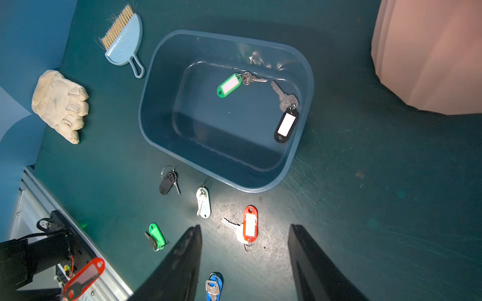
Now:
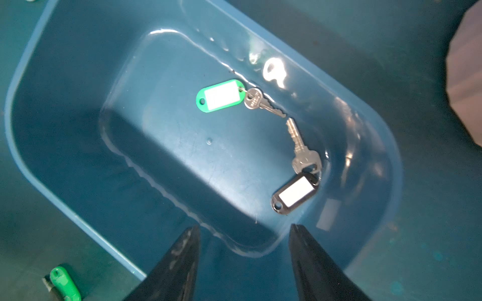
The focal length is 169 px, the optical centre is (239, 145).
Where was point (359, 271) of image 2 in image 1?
[341, 212]
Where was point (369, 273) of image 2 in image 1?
[347, 215]
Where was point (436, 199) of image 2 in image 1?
[388, 152]
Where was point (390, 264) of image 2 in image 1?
[362, 206]
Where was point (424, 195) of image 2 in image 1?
[378, 151]
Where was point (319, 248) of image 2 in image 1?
on the gripper
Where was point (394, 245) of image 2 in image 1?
[362, 191]
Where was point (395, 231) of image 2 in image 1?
[360, 181]
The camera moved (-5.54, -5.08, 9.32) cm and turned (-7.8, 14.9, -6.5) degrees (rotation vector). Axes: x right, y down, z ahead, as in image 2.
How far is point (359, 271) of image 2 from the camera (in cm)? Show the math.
In image 1: (341, 212)
Lens distortion: small, but non-square pixels can throw off triangulation
Depth by eye: about 16.1 cm
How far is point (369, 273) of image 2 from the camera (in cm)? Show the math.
In image 1: (347, 215)
Lens distortion: small, but non-square pixels can throw off triangulation
Depth by eye: about 16.1 cm
